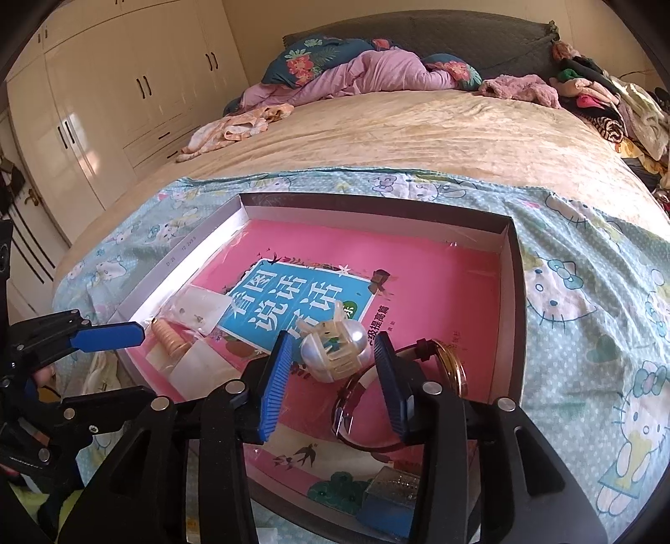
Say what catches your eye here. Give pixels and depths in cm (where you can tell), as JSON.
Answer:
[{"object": "gold ring", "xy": [450, 364]}, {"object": "strap watch", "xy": [356, 402], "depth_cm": 12.7}, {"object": "blue box", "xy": [392, 498]}]

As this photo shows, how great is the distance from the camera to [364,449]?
0.338 feet

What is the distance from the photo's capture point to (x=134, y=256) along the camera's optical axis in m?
0.34

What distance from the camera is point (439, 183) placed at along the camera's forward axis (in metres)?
0.28

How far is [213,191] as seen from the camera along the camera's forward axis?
438 mm

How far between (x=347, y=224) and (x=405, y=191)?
9.4 cm

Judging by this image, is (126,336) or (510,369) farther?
(126,336)

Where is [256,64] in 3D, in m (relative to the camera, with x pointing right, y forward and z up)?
(-0.815, 1.954, 2.240)

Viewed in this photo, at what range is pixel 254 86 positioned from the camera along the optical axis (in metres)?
1.07

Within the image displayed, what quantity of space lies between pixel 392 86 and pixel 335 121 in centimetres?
68.0

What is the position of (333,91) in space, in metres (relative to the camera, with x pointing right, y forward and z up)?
(0.006, 1.128, 0.984)

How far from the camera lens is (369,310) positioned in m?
0.18

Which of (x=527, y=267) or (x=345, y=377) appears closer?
(x=345, y=377)

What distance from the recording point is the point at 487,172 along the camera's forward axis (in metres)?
0.30

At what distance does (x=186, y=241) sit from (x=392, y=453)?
0.889ft

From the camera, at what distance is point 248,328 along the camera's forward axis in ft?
0.61

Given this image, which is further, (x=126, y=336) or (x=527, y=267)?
(x=527, y=267)

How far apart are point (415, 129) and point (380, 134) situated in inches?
3.27
